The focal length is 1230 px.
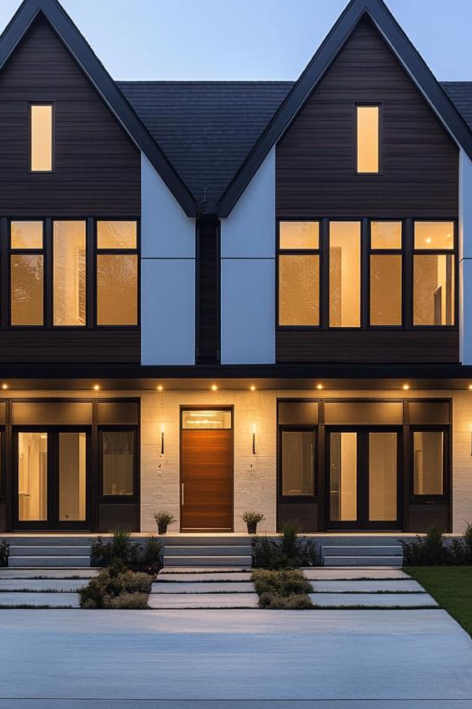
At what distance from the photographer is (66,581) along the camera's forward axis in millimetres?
20153

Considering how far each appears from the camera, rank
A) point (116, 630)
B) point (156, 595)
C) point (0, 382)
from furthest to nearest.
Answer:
point (0, 382), point (156, 595), point (116, 630)

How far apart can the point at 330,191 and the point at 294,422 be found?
477 centimetres

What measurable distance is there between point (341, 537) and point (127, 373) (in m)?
5.27

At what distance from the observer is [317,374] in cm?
2434

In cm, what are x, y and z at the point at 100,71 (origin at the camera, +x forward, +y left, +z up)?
(2461, 274, 573)

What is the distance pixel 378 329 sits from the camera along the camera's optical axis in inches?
982

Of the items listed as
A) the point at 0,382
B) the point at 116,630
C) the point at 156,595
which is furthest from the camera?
the point at 0,382

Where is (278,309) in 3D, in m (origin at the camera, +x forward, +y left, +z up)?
(24.81, -0.85, 0.92)

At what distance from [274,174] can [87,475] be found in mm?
7221

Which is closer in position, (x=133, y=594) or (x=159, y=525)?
(x=133, y=594)

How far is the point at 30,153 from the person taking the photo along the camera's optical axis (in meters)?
24.9

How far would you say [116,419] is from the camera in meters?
25.2

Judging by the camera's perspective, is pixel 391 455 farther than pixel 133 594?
Yes

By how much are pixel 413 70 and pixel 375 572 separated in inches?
399

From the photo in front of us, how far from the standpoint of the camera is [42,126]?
81.8 ft

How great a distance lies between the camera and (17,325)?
81.2ft

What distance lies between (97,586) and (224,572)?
4.26m

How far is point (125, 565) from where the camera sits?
70.7ft

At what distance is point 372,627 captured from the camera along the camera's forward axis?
1579 centimetres

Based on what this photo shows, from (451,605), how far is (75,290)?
10.8 meters

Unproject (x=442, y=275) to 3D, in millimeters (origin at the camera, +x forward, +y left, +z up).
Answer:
(25213, -4224, 1616)

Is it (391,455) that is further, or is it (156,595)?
(391,455)
